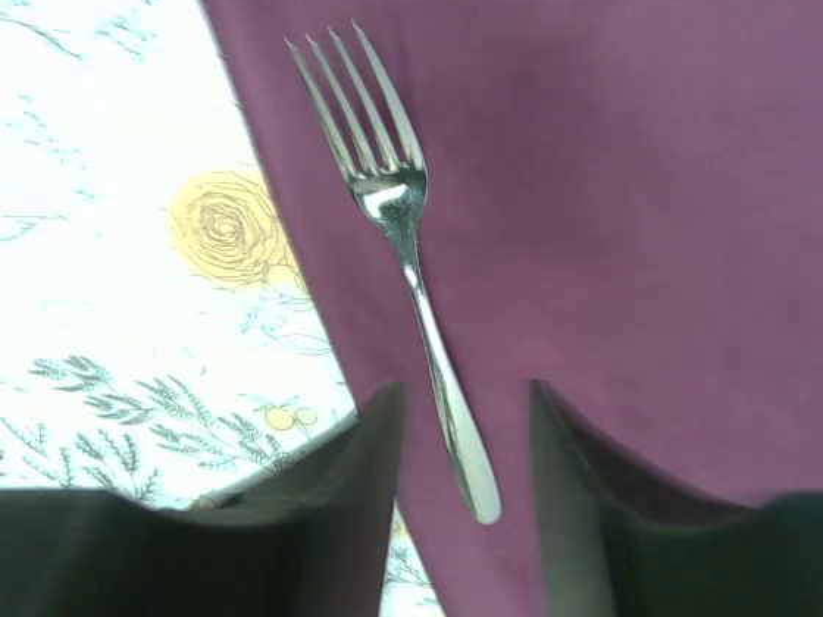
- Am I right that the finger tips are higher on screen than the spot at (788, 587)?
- Yep.
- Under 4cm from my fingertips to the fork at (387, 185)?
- Nope
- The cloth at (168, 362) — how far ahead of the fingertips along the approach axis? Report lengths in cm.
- Looks like 4.5cm.
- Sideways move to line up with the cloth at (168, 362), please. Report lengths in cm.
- It's 11.4cm left.
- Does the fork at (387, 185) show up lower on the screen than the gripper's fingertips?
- Nope.
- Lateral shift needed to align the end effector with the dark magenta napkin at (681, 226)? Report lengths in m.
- About 0.070m right, I think.
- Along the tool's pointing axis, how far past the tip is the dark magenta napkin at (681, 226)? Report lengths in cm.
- That'd be 6.3cm.
